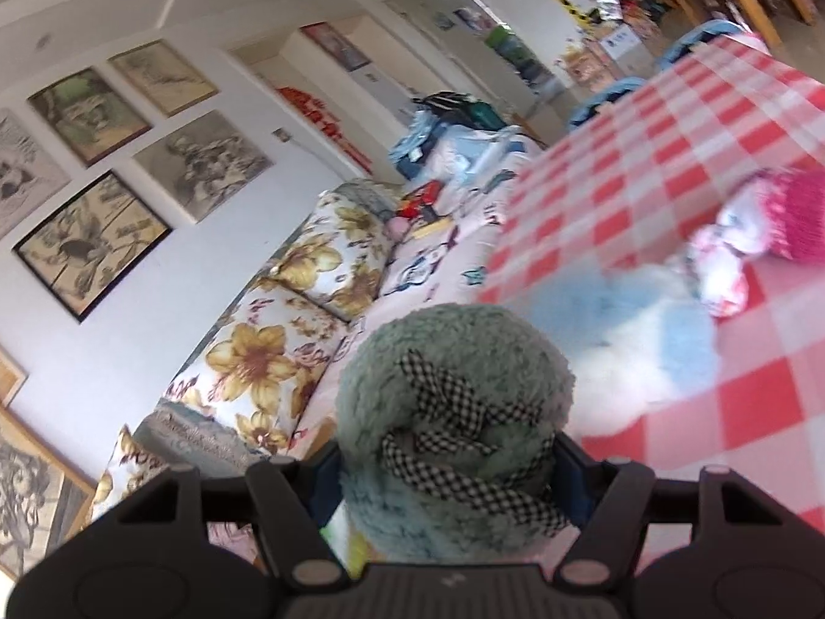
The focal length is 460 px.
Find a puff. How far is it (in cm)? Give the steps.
Position in the image: (455, 423)
Endpoints: (335, 433), (557, 433)
Size in pixels = 557 - 335 = 222 px
Real size: about 5.9 cm
Depth = focal length * real size / size in pixels = 460 * 5.9 / 222 = 12.2 cm
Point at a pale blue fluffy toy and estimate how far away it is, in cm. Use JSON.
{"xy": [626, 326], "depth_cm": 27.0}
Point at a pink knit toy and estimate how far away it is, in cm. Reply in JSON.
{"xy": [785, 222], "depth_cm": 23.7}
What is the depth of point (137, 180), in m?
1.370
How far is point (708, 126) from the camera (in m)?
0.481
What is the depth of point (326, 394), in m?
1.180
